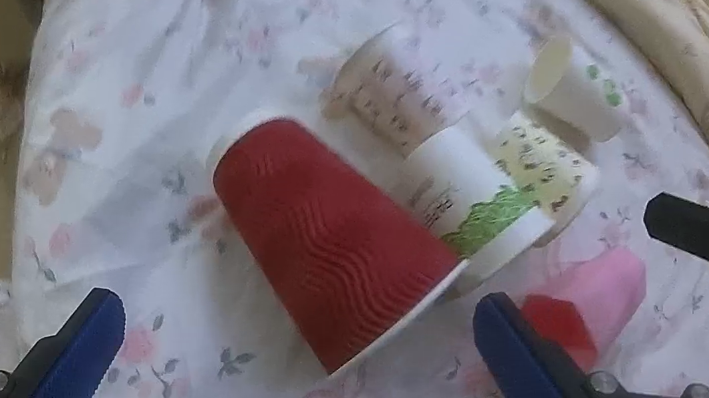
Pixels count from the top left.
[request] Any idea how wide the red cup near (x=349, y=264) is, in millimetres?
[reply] 66 mm wide.
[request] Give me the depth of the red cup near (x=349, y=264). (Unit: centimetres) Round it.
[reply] 16 cm or so.
